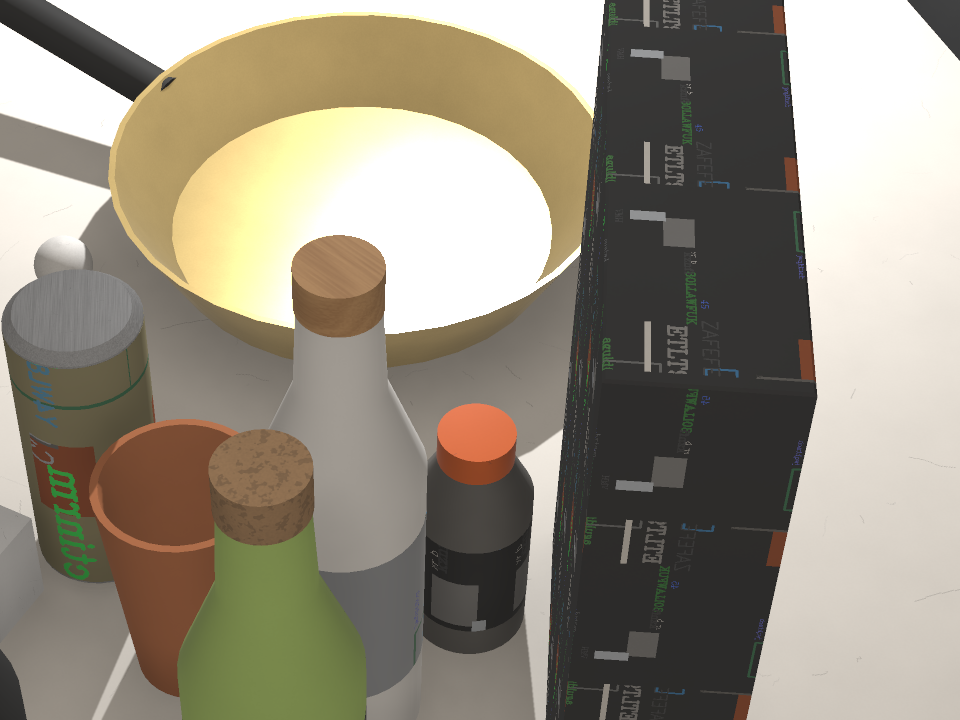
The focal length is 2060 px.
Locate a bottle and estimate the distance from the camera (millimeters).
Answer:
[476,532], 780 millimeters

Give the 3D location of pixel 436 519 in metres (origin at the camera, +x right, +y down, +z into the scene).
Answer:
(-0.017, 0.061, 0.783)

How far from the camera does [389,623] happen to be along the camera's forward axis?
2.434 feet

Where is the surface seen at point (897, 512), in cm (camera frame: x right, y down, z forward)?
(18.2, 6.6, 89.5)

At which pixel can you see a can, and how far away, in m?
(74,401), 0.770 m

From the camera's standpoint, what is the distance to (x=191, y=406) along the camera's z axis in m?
0.92

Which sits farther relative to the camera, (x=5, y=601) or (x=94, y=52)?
(x=94, y=52)

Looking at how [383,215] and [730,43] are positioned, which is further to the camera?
[383,215]

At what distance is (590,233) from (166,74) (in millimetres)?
412

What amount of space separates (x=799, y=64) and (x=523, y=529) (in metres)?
0.43

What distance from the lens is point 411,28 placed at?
1064mm

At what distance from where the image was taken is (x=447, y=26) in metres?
1.06

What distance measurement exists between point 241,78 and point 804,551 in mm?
386

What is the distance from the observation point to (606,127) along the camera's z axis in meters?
0.60

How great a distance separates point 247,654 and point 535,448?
0.31 metres

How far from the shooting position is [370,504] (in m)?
0.69

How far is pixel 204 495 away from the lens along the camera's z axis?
2.625ft

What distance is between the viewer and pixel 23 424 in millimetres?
793

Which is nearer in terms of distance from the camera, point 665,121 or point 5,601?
point 665,121
